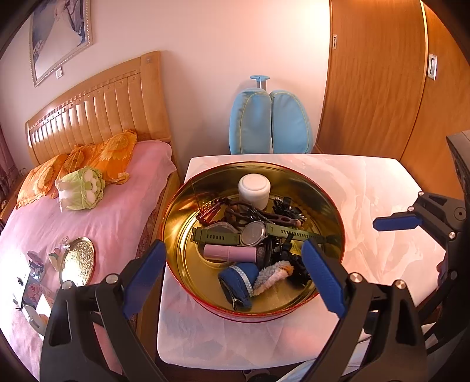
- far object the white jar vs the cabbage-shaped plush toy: The cabbage-shaped plush toy
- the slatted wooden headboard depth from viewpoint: 0.871m
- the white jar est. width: 0.056m
